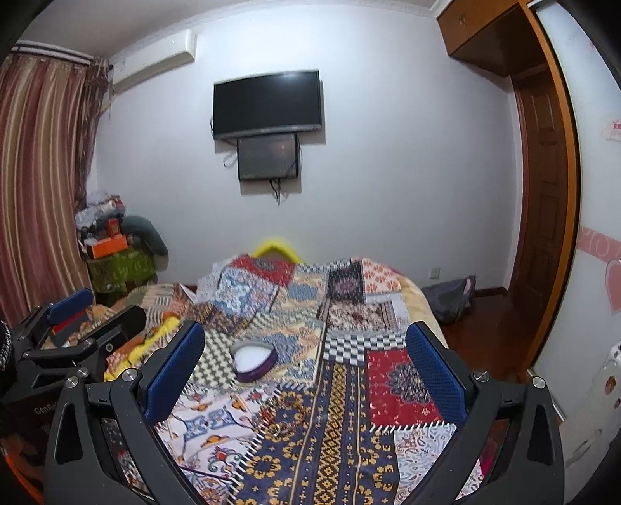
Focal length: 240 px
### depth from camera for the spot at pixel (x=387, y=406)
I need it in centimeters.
In camera coordinates, the spot at pixel (x=387, y=406) has a depth of 30.5cm.

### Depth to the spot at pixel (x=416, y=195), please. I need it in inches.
The z-distance from the camera to the spot at pixel (x=416, y=195) is 58.9in.

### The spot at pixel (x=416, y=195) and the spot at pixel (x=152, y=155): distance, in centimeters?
The estimated distance from the spot at pixel (x=152, y=155) to the spot at pixel (x=416, y=195) is 200.6cm.

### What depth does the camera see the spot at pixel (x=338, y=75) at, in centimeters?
The spot at pixel (x=338, y=75) sits 127.0cm from the camera.

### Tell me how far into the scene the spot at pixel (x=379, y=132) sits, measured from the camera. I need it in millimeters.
From the lens, the spot at pixel (x=379, y=132) is about 1382mm away.

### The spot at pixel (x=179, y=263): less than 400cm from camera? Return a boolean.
true

